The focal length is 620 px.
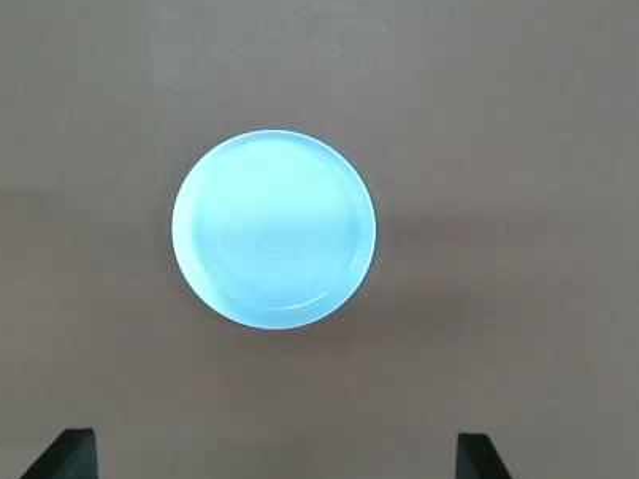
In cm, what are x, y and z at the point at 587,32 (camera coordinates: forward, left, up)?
(54.1, -24.0, 18.5)

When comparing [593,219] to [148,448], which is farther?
[148,448]

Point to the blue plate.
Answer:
[273,227]

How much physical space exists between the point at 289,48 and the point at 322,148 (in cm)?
9.4

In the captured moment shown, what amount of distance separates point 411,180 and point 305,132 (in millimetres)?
107

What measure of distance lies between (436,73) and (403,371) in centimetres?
28.6

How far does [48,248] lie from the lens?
578 millimetres

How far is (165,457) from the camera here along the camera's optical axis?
0.623 metres

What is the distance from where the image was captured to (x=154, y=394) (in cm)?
60.9

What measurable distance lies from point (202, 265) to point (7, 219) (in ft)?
0.615

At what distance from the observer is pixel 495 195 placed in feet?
1.871

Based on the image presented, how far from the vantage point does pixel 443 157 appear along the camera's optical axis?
0.563 meters

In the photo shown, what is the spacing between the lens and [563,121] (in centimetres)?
55.6

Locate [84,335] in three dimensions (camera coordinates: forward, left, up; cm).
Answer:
(59.6, 22.7, -9.3)

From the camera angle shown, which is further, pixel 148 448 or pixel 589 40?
pixel 148 448

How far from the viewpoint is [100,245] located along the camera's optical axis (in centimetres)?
57.8

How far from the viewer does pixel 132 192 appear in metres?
0.568
